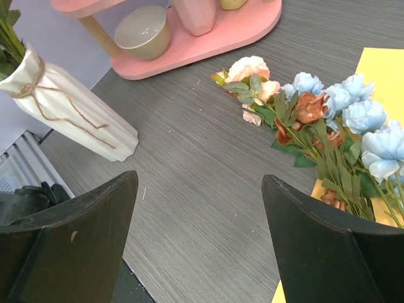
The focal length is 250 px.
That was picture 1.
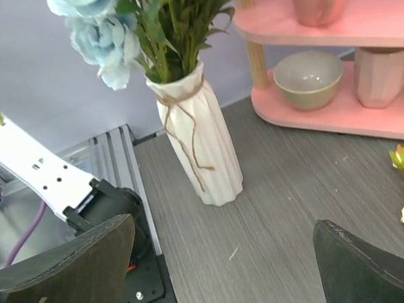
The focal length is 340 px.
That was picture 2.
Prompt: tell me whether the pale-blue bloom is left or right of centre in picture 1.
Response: right

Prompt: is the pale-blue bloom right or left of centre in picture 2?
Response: left

